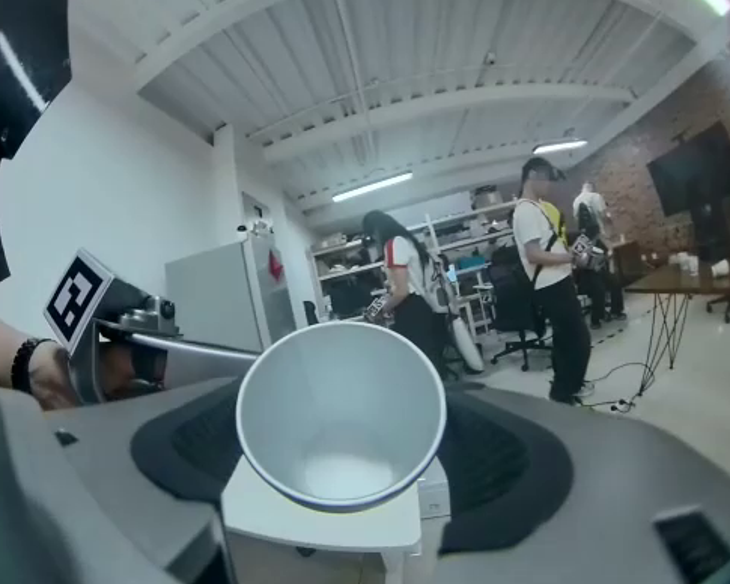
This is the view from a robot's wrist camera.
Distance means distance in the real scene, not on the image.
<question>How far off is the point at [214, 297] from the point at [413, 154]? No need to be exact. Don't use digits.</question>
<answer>three hundred thirty-four centimetres</answer>
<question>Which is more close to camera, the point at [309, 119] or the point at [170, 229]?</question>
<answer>the point at [170, 229]</answer>
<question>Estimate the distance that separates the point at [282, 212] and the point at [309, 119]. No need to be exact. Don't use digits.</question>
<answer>one hundred seven centimetres</answer>
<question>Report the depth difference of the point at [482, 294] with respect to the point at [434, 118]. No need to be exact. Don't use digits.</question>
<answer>eighty-nine centimetres</answer>
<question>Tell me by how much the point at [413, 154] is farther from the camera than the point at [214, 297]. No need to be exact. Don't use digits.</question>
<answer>two hundred eleven centimetres</answer>
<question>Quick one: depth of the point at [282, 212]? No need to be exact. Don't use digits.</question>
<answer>two hundred forty-one centimetres</answer>
